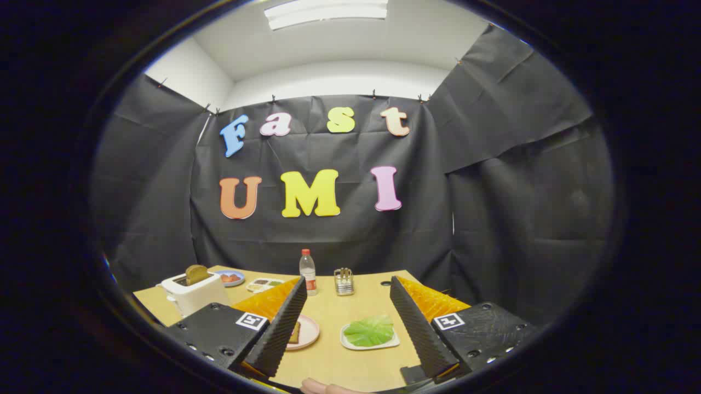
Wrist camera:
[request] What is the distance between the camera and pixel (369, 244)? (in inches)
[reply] 40.7 in
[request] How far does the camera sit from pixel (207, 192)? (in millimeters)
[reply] 876 mm
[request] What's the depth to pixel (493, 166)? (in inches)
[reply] 25.2 in
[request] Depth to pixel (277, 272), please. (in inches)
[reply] 36.6 in
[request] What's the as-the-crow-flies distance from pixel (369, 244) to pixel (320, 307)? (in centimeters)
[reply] 57.8 cm
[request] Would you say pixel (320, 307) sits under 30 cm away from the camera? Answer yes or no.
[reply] no
